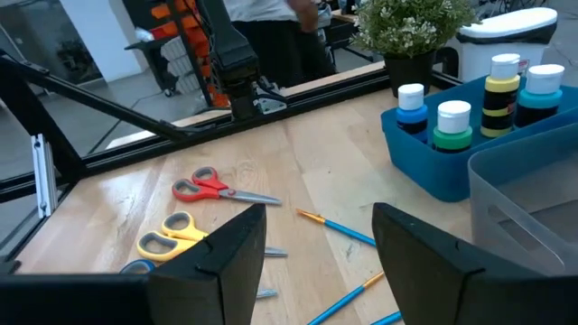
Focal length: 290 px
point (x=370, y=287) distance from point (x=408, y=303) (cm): 18.4
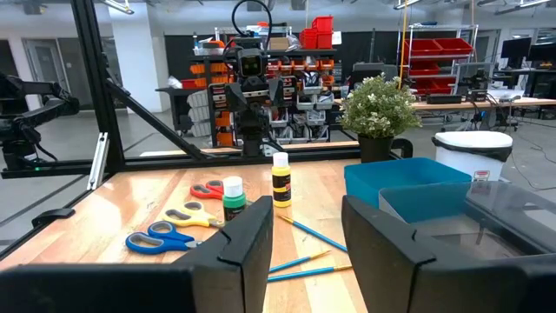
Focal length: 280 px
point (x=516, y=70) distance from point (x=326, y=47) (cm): 404.2
